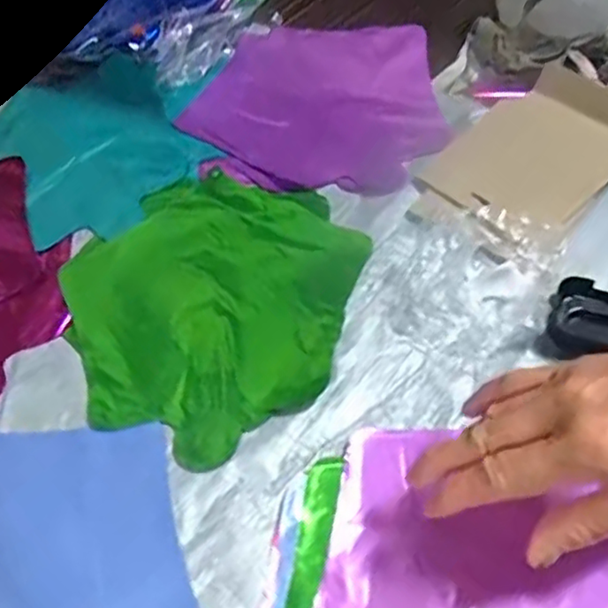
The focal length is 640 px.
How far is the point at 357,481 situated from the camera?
390 mm

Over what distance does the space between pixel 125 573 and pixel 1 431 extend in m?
0.14

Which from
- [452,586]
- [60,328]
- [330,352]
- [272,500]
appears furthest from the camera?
[60,328]

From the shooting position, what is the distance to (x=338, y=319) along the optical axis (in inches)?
18.22

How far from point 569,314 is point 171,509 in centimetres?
29.7

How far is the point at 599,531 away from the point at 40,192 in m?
0.51

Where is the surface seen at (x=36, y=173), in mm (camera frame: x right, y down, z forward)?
(-247, -121, 594)

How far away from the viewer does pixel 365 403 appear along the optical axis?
42.7cm

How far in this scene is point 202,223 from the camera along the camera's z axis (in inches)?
21.25

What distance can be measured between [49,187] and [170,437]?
0.28 meters

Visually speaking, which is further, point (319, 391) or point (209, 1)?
point (209, 1)

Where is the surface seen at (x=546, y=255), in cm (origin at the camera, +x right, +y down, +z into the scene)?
(17.6, -3.5, 46.6)

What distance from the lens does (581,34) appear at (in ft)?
5.40

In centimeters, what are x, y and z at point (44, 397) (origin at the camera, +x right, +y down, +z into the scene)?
(-18.3, 6.6, 45.3)

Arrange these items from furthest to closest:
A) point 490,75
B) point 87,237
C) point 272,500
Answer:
1. point 490,75
2. point 87,237
3. point 272,500

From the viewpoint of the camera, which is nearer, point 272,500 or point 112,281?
point 272,500

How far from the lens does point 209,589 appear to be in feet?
1.19

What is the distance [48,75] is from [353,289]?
436 millimetres

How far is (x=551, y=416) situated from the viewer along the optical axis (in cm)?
28.8

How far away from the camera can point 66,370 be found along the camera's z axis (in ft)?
1.53

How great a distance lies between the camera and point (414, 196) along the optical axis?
1.781 feet

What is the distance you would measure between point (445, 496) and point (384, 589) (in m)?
0.09

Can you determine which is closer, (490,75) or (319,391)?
(319,391)
